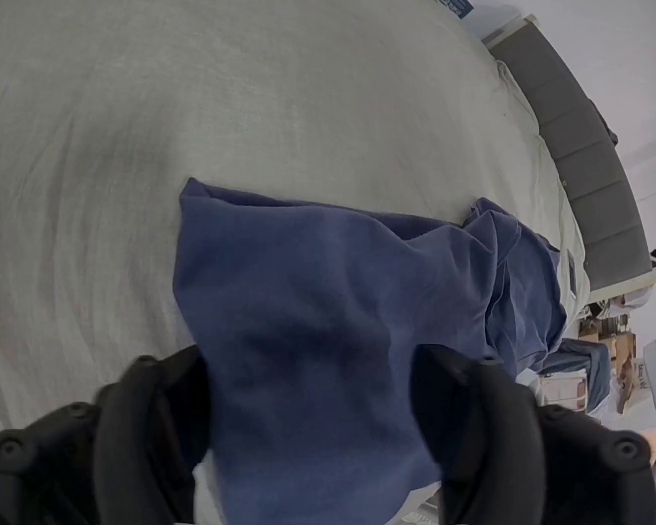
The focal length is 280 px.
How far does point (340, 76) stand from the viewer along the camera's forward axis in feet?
0.610

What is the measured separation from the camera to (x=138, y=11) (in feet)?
0.305

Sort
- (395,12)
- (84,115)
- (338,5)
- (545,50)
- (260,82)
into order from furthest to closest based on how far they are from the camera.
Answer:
(545,50) > (395,12) > (338,5) > (260,82) > (84,115)

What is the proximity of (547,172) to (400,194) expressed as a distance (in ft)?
2.850

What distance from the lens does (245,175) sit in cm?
12.5

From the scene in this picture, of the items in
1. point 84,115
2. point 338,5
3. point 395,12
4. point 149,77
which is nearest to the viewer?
point 84,115

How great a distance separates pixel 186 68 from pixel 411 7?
22.29 inches

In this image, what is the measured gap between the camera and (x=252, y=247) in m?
0.116

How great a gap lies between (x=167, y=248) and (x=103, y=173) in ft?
0.137

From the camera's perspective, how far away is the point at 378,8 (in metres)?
0.285

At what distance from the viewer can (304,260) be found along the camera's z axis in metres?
0.123

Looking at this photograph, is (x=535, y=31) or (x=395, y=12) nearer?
(x=395, y=12)

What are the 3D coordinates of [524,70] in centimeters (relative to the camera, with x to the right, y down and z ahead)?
(83.4, -76.2, 79.2)

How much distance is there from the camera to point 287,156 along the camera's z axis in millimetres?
142

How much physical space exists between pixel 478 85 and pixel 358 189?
563 millimetres

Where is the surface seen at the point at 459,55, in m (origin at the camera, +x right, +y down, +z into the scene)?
(0.306, -0.457, 0.473)

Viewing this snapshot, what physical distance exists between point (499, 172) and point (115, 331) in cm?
49.8

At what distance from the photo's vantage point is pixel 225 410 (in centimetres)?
10.3

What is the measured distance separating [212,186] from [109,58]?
9.2cm

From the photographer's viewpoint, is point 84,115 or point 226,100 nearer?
point 84,115

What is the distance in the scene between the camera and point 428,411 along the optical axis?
9.8cm

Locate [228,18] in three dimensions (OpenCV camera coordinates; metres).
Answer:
(-0.067, -0.161, 0.132)

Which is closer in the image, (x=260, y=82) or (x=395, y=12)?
(x=260, y=82)
